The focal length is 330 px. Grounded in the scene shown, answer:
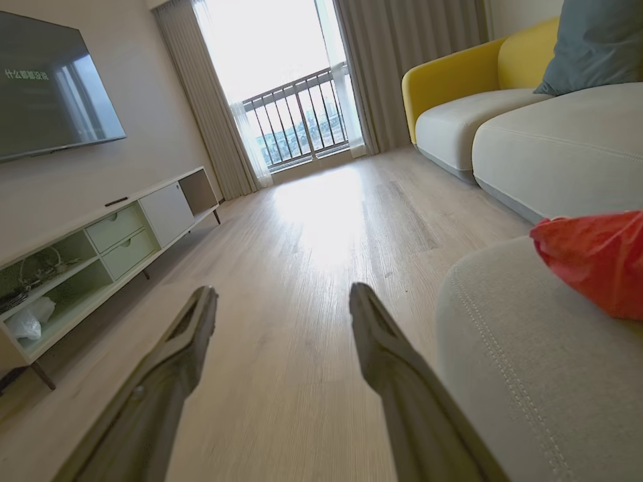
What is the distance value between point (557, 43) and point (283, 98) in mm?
2515

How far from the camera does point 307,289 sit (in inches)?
49.62

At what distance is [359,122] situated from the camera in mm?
3405

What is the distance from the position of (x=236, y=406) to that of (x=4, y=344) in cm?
87.1

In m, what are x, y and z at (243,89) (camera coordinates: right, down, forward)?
(-0.830, -1.620, 3.448)

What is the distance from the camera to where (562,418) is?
25.9 cm

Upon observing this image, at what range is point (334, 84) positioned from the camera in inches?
133.86

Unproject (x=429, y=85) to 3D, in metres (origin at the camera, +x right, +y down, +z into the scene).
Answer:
(0.764, -1.117, 2.471)

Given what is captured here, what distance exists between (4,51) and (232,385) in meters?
1.987

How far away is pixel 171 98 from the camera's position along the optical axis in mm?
2997

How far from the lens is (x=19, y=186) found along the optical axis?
143.2cm

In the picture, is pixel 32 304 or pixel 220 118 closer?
pixel 32 304

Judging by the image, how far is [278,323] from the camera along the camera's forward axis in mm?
1100

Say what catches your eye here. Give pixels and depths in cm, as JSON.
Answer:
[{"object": "seat", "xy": [521, 374], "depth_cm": 30.8}, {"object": "wall-mounted screen", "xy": [0, 74], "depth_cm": 138.6}]

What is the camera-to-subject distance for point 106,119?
2.020 m

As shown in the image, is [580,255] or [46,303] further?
[46,303]

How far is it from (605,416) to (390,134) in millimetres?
3363

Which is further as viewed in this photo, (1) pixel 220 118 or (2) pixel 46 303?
(1) pixel 220 118
